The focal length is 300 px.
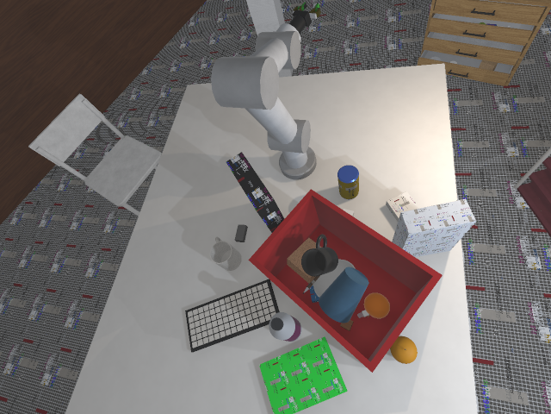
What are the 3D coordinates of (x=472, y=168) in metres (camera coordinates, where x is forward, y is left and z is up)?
(1.888, -1.242, 0.242)

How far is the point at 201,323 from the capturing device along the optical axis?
0.96 meters

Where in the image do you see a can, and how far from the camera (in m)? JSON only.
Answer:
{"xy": [348, 181], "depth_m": 0.929}

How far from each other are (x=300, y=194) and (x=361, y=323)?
47.0 cm

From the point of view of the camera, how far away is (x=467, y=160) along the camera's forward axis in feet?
6.29

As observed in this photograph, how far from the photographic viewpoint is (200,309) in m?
0.98

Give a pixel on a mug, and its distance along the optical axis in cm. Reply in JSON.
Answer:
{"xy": [223, 254], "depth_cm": 105.2}

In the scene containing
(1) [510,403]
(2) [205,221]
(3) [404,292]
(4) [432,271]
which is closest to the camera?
(4) [432,271]

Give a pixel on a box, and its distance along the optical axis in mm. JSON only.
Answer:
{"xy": [256, 191], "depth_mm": 784}

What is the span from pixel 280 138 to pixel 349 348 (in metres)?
0.59

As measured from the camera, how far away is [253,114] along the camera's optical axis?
2.424 feet

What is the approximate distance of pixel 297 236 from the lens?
92.2 cm

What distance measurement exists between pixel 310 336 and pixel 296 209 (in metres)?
0.38

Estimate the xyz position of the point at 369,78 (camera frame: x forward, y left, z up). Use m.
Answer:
(1.245, -0.392, 0.532)

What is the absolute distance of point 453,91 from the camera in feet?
7.10

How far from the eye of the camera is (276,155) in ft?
3.90

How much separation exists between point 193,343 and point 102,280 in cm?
162.1

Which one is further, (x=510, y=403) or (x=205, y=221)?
(x=510, y=403)

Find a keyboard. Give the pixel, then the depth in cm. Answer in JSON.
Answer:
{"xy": [231, 315], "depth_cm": 94.4}

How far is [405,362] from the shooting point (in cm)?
75.8

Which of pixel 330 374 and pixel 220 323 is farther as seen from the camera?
pixel 220 323
